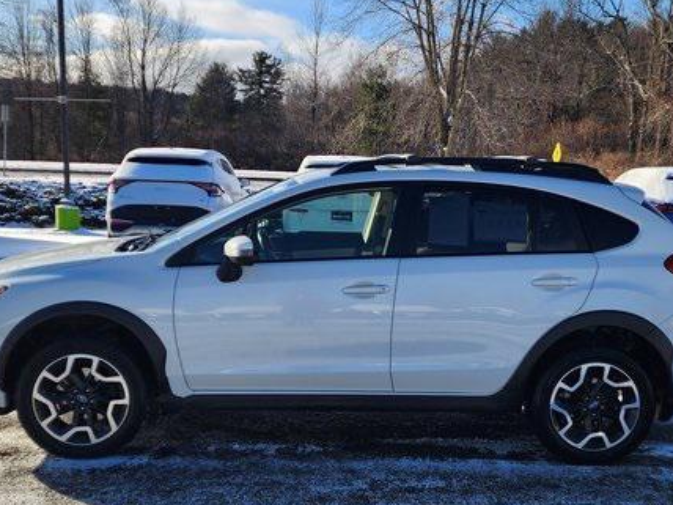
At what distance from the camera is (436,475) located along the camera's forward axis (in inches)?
156

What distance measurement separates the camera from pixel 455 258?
4038mm

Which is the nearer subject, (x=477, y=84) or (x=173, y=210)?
(x=173, y=210)

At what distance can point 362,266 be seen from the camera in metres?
4.00

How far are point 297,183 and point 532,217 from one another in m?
1.34

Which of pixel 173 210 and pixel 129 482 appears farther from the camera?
pixel 173 210

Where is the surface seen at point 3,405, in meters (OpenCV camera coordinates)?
(-1.81, 0.83, 4.02)

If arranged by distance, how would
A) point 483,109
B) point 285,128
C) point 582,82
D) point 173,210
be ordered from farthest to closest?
point 285,128 → point 582,82 → point 483,109 → point 173,210

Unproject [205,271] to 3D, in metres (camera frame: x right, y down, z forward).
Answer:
(-0.71, 0.10, 4.01)

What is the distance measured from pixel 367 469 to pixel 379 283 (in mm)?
1034

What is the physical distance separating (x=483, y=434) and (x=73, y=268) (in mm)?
2649

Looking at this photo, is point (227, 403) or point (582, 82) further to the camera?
point (582, 82)

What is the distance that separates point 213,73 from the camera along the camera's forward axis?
67.4 metres

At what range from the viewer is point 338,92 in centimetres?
5178

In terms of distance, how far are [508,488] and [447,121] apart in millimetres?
19656

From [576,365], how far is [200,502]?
213 cm

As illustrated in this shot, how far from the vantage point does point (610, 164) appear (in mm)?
31319

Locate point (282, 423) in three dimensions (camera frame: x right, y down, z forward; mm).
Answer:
(-351, 1109, 4742)

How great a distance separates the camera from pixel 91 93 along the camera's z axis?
62.9m

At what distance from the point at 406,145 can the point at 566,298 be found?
20511 millimetres

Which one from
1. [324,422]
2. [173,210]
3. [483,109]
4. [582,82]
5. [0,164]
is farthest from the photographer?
[582,82]

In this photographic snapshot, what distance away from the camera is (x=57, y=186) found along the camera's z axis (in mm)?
20096

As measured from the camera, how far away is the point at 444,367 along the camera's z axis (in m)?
4.01
